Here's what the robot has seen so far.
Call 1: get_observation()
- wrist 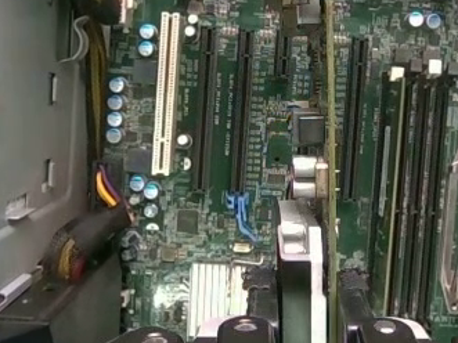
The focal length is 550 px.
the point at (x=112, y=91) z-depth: 29.7 centimeters
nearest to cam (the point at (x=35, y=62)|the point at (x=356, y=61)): the point at (x=35, y=62)
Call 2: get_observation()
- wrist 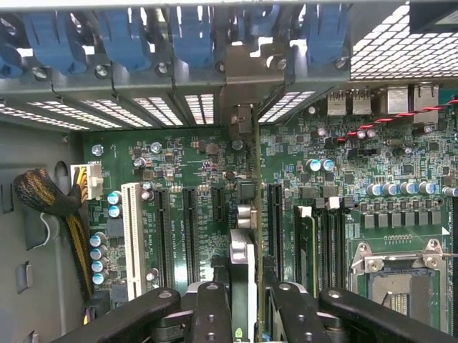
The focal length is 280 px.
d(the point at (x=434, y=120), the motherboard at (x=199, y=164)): 15.9 centimeters
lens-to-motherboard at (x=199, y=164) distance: 20.5 centimeters
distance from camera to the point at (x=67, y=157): 19.1 centimeters
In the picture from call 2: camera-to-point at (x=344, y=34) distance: 8.4 centimeters
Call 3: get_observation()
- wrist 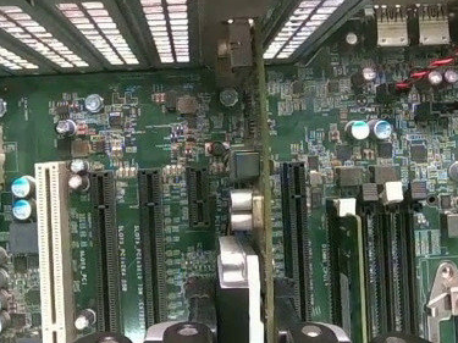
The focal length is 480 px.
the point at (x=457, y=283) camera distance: 21.8 centimeters
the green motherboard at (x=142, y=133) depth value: 20.7 centimeters
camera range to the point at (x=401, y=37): 19.9 centimeters
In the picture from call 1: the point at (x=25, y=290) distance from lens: 22.5 centimeters
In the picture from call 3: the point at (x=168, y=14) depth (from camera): 12.6 centimeters
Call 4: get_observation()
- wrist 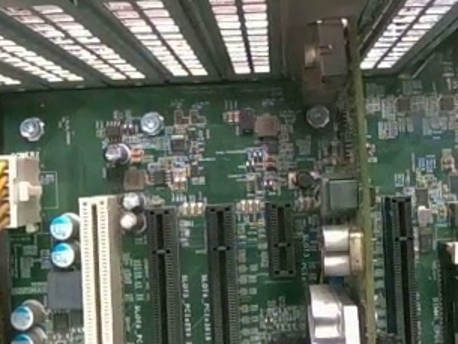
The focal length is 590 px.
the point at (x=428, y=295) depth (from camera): 20.3 centimeters
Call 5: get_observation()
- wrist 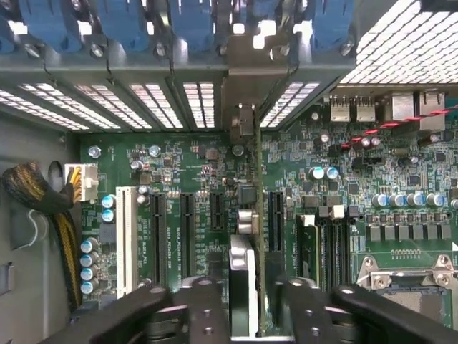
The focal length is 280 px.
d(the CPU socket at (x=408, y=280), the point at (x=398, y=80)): 13.9 centimeters
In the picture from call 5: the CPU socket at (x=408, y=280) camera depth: 20.0 centimeters
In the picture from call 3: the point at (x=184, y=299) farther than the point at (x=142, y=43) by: 5.2 centimeters
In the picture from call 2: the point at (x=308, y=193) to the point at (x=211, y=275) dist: 9.3 centimeters
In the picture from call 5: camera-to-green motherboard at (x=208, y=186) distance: 19.9 centimeters
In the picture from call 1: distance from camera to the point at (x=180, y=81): 29.7 centimeters
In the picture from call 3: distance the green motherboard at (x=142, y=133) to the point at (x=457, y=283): 15.4 centimeters
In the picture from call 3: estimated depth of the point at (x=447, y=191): 21.7 centimeters
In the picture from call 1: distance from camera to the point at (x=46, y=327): 19.9 centimeters
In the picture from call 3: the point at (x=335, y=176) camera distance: 21.4 centimeters
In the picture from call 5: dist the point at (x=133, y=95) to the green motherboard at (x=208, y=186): 9.5 centimeters
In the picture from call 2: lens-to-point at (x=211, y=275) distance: 20.7 centimeters
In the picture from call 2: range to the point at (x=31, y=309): 15.0 centimeters
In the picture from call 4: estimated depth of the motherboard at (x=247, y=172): 21.0 centimeters
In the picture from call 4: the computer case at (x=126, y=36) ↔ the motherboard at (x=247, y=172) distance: 7.8 centimeters
